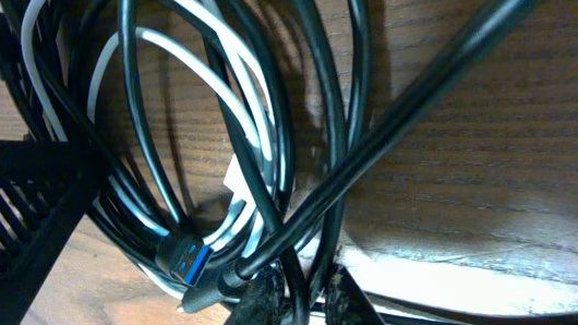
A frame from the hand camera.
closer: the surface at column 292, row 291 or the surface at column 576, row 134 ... surface at column 576, row 134
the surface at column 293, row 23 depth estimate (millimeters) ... 101
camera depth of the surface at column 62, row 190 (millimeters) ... 126
